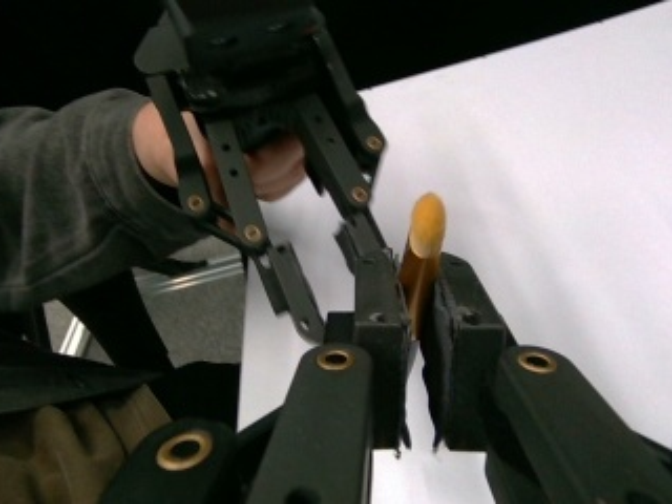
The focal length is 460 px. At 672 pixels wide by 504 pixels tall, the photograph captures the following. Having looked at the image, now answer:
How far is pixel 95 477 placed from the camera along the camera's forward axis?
30.9cm

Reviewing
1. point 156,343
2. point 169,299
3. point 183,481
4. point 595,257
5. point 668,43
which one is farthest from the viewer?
point 169,299

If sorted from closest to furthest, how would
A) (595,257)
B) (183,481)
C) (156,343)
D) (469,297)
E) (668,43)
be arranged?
(183,481)
(469,297)
(595,257)
(668,43)
(156,343)

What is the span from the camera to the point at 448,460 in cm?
21.4

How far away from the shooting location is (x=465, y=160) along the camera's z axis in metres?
0.368

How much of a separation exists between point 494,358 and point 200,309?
128.5 cm

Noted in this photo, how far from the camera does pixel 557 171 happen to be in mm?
328

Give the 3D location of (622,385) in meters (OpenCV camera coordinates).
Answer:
(0.139, 0.065, 0.212)

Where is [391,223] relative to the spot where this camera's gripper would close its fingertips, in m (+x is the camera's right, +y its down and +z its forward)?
(0.027, -0.028, 0.229)

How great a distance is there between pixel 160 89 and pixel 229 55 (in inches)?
1.15

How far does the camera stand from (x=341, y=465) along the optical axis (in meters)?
0.051

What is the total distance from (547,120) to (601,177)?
0.281 ft

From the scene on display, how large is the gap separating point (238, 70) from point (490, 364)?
0.152 meters

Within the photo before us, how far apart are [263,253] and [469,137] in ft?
0.918

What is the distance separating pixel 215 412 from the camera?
1.292 feet

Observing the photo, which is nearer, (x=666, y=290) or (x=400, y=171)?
(x=666, y=290)

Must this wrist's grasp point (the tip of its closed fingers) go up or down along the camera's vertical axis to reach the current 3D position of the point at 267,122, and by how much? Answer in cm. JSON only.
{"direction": "up", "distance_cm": 6.0}

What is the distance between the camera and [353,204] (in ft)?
0.559

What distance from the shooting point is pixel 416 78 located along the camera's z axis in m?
0.482

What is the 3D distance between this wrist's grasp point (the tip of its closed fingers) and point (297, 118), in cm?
10.0

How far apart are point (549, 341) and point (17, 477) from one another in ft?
1.078

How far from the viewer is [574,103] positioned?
14.88 inches

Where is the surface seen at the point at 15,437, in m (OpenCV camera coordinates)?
(-0.213, 0.124, 0.315)

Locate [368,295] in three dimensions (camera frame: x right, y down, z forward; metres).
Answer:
(0.006, 0.008, 0.085)

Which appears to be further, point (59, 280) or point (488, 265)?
point (59, 280)

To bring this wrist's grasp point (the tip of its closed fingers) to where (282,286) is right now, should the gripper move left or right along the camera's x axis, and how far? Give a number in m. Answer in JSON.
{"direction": "left", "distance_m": 0.034}

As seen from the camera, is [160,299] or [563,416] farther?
[160,299]
